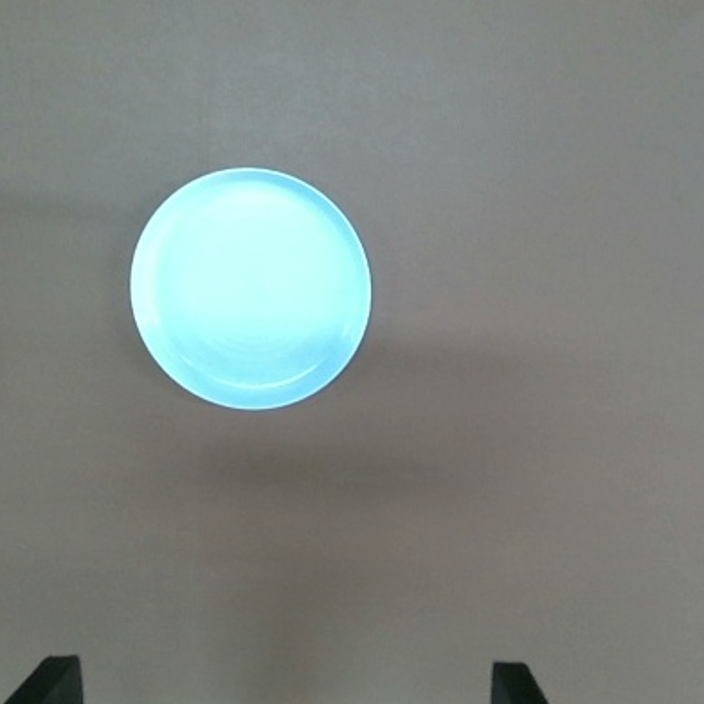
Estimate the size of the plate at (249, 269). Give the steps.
Physical size: about 18.6 cm
Opposite edges: (250, 168), (250, 409)
Size in pixels = 409 - 168 = 241 px
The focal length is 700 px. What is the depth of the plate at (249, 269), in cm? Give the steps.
Distance = focal length * physical size / size in pixels = 700 * 18.6 / 241 = 54.0 cm
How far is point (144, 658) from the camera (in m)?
0.654
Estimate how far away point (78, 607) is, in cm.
63.5
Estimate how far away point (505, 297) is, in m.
0.568
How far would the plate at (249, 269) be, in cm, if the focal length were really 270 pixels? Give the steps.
Distance = focal length * physical size / size in pixels = 270 * 18.6 / 241 = 20.8 cm
